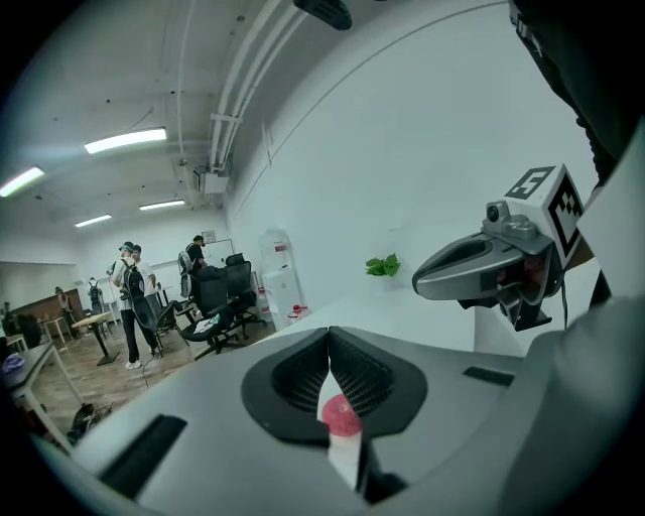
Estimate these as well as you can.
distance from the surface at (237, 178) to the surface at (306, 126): 2623 millimeters
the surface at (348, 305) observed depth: 709 millimeters
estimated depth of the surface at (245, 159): 2327 millimeters
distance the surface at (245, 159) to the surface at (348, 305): 2995 millimeters
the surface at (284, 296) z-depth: 1536 millimeters
